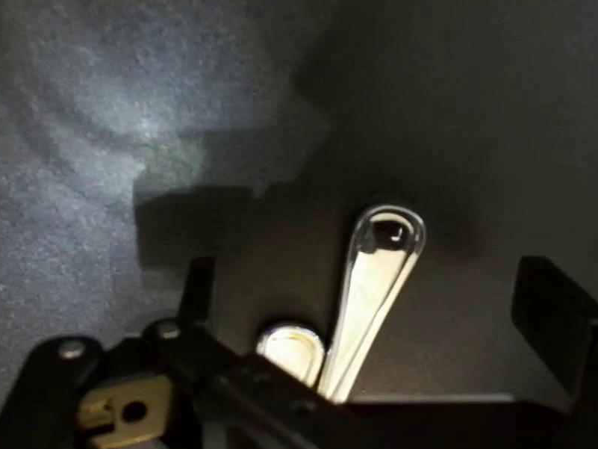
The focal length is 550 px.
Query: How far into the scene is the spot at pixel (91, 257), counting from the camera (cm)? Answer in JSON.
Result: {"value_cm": 16.9}
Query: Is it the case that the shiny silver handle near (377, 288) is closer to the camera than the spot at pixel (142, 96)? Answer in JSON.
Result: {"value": false}
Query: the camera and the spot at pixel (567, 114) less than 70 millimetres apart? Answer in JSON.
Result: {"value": false}
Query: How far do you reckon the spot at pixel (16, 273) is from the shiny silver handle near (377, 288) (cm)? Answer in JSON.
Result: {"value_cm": 11.5}
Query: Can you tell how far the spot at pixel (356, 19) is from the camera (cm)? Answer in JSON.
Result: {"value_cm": 15.7}
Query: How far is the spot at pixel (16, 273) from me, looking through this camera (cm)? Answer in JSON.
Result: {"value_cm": 16.7}
